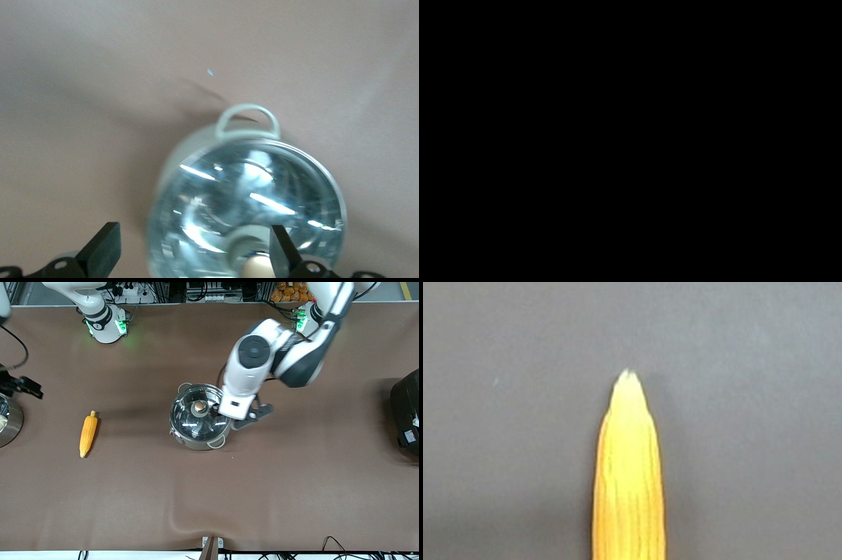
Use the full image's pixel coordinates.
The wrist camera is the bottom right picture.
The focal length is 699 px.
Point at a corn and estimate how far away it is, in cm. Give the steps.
Pixel: (628, 528)
Edges: (592, 524), (665, 524)
Apparent size = 665 - 592 = 73 px
True size: about 4.8 cm
Depth = focal length * true size / apparent size = 699 * 4.8 / 73 = 46.0 cm
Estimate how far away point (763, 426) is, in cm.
49.0
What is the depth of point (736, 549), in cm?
50.3
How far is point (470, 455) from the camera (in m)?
0.493
